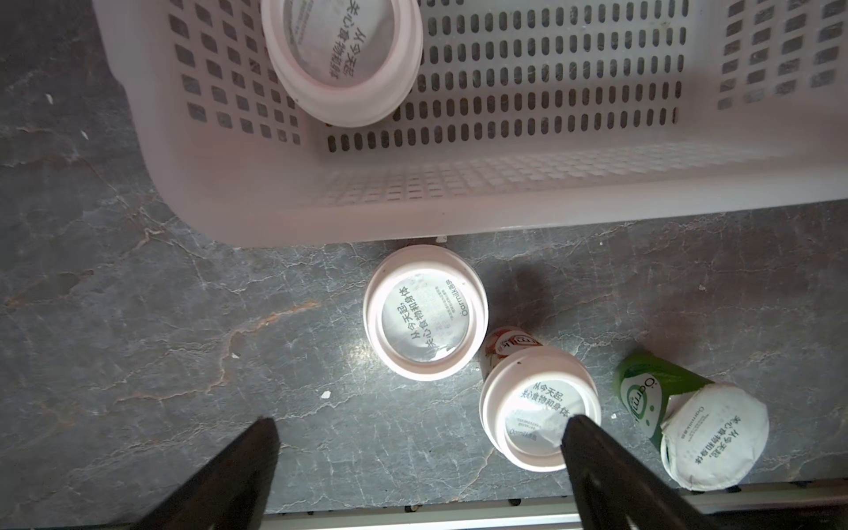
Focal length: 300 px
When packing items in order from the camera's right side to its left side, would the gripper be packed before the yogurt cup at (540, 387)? no
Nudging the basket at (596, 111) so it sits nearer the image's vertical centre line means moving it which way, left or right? left
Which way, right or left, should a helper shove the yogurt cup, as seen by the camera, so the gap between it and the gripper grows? right
